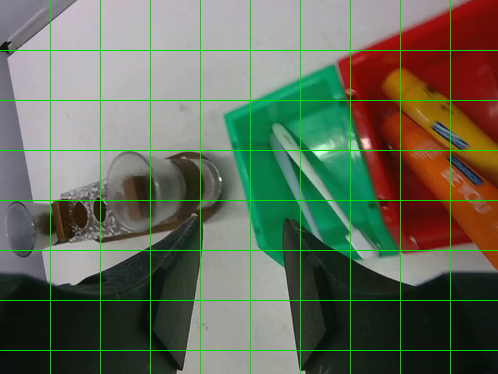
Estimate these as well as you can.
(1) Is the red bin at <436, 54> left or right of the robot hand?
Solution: right
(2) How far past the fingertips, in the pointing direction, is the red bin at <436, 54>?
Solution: 17.0 cm
